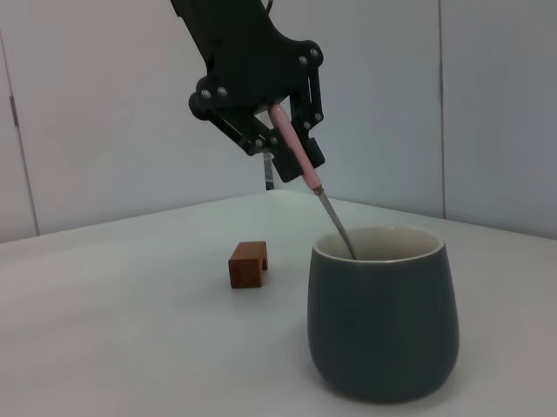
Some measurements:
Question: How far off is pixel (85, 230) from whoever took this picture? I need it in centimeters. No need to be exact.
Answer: Looks like 81 centimeters.

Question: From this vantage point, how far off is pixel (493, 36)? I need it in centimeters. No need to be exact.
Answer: I'd estimate 60 centimeters.

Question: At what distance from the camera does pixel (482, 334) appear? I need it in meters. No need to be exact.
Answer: The depth is 0.39 meters.

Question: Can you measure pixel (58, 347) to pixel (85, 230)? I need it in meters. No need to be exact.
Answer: I'd say 0.41 meters.

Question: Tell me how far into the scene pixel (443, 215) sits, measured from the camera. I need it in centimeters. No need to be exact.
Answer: Around 72 centimeters.

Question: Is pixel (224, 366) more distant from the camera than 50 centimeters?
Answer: no

